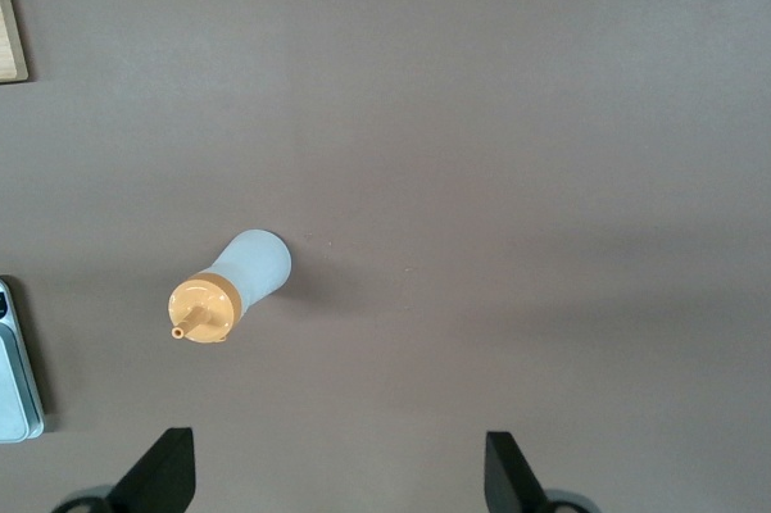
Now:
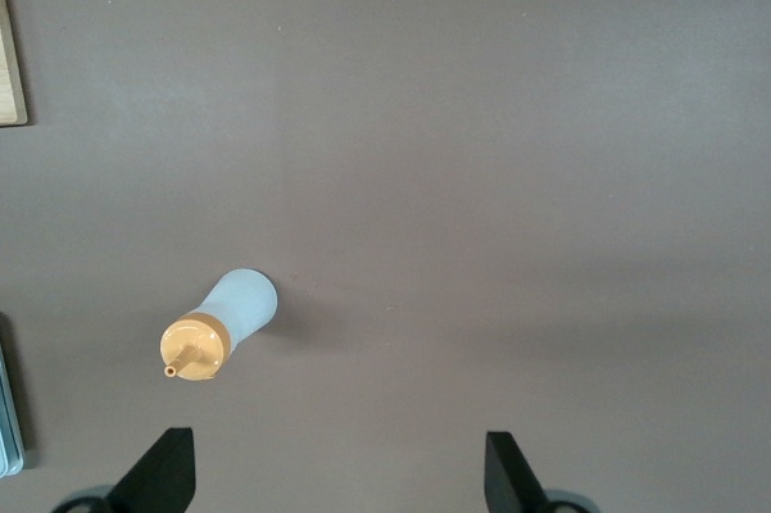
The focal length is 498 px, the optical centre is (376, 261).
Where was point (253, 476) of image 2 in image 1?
[270, 441]
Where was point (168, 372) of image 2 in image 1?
[176, 334]
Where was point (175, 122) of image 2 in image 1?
[180, 75]
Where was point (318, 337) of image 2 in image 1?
[334, 301]
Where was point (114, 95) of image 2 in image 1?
[116, 47]
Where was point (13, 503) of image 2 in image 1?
[35, 466]
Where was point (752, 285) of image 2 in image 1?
out of view
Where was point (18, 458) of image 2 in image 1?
[38, 422]
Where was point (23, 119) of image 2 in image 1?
[24, 75]
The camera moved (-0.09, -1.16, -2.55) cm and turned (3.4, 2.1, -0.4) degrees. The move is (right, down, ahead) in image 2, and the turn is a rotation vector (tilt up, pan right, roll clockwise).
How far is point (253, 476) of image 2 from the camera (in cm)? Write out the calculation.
In image 1: (270, 441)
Lens distortion: small
Without the rotation = (270, 441) rotated by (-3.4, -2.1, 0.4) degrees = (247, 476)
Parallax in x = 247 - 253 = -6 px, too small to triangulate
Depth: about 60.5 cm
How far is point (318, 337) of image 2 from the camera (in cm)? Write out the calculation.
In image 1: (334, 301)
Lens distortion: small
Without the rotation = (334, 301) rotated by (-3.4, -2.1, 0.4) degrees = (315, 331)
Parallax in y = 331 - 337 = -6 px, too small to triangulate
Depth: about 56.6 cm
